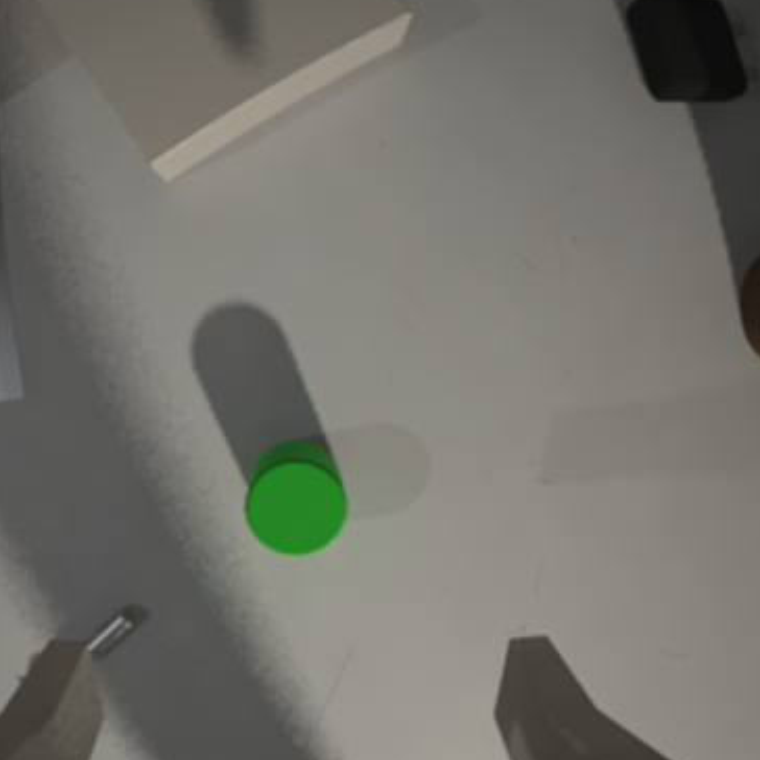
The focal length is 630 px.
How far ahead along the tool axis is the cylinder from the TCP (millimeters)? Answer: 92 mm
my fingertips and the plug: how far apart (millimeters)? Answer: 265 mm
how far forward must the claw go to be level with the box at (209,26)
Use millimeters. Answer: 112 mm
